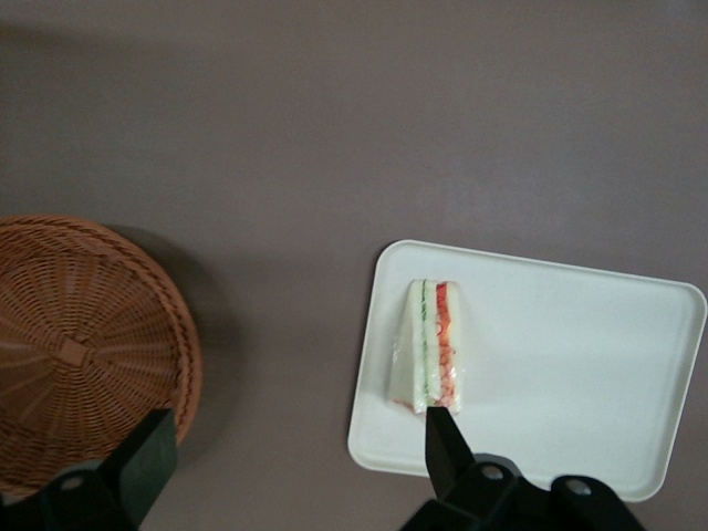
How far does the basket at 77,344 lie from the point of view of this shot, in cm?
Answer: I'd say 46 cm.
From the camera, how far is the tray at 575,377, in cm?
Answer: The camera is 49 cm from the tray at 575,377.
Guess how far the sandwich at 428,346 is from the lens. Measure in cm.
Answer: About 43 cm.
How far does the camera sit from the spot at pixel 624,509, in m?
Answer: It's about 0.09 m away.
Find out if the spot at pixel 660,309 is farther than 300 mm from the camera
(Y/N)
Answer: Y.
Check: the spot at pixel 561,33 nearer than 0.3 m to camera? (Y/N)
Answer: N.
